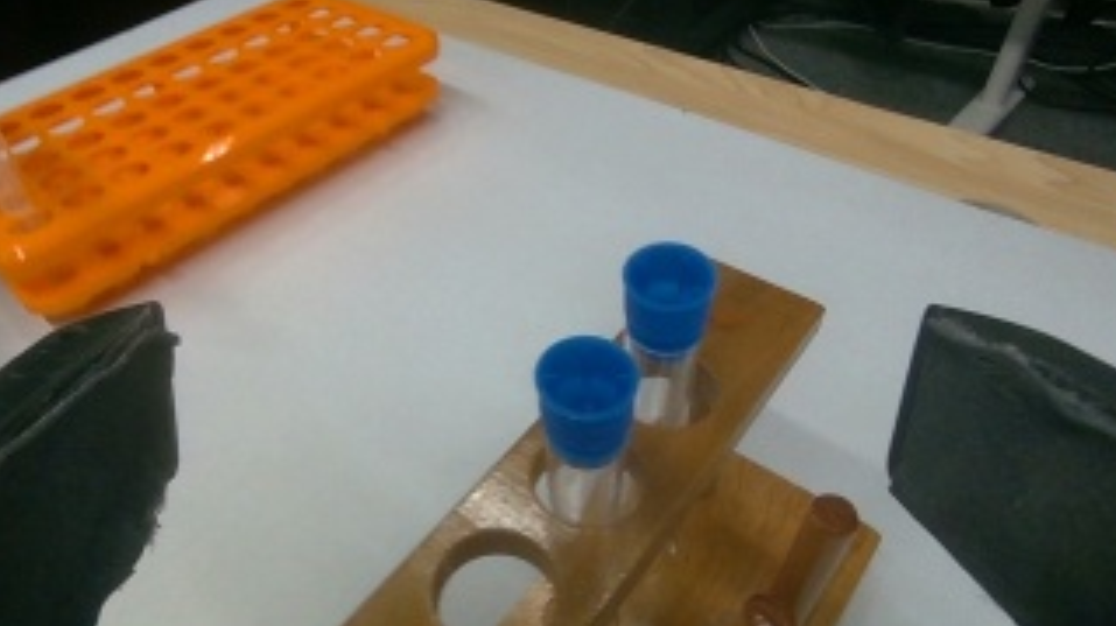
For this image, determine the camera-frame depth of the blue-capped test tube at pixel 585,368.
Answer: The blue-capped test tube at pixel 585,368 sits about 123 mm away.
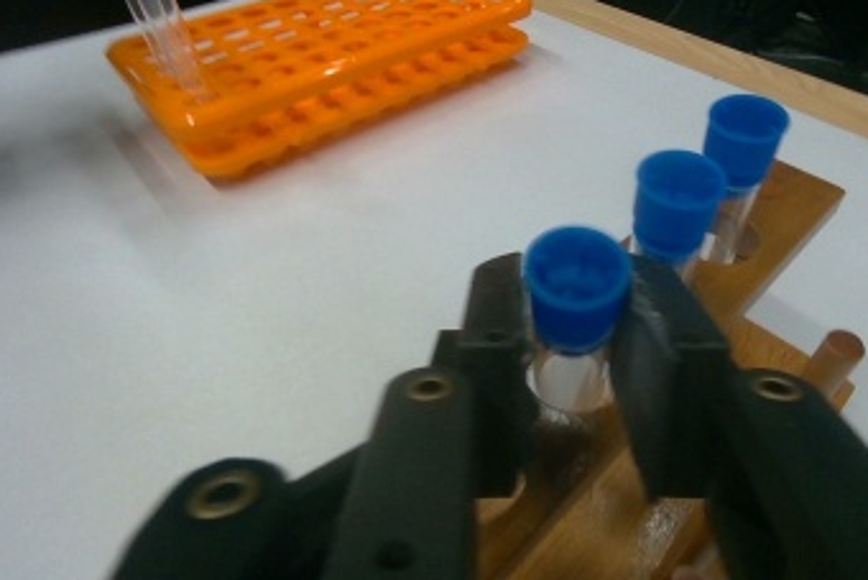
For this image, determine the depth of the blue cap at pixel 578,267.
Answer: The blue cap at pixel 578,267 sits about 86 mm away.
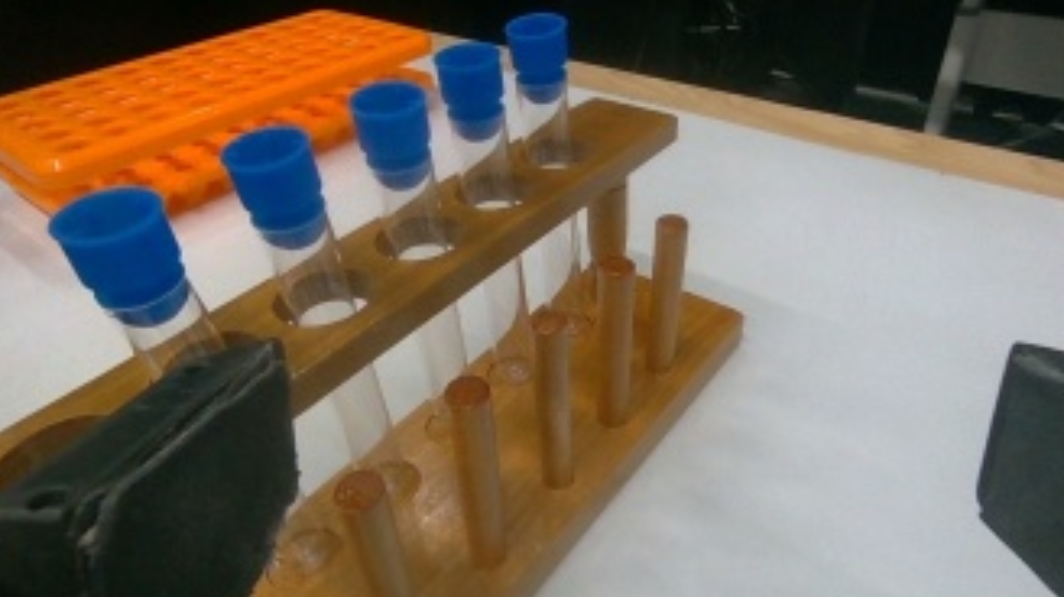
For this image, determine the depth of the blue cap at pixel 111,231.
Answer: The blue cap at pixel 111,231 sits about 114 mm away.
